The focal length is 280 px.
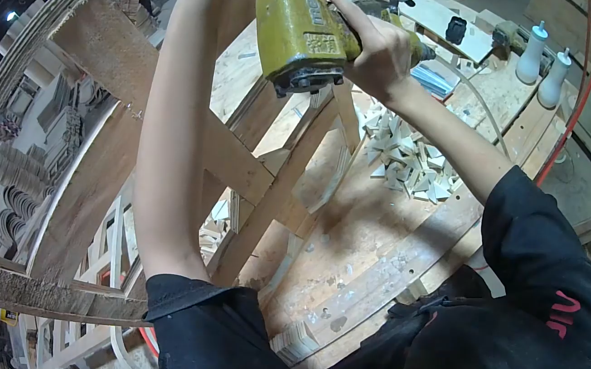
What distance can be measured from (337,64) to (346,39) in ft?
0.144

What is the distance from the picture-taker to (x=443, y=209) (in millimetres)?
532

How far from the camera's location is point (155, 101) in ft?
0.592

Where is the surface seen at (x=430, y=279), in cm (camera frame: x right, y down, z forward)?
(29.2, 20.6, 52.5)

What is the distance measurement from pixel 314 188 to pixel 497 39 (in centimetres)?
71.3

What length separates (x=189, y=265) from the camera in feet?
0.689

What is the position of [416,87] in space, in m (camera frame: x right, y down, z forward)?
(0.130, -0.102, 0.266)

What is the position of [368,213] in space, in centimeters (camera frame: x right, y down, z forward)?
(17.1, 6.7, 63.5)

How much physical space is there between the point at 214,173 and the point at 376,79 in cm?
20.5

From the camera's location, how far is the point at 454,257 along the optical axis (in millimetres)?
530

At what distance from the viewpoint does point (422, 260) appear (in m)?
0.510

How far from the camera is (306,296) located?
1.965 ft

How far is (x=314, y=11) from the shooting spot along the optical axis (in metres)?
0.193

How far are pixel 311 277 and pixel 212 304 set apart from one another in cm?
43.6

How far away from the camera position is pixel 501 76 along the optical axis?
571 millimetres

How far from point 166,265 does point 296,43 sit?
202mm

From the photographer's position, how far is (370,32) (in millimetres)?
219

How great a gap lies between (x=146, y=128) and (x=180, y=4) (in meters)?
0.098
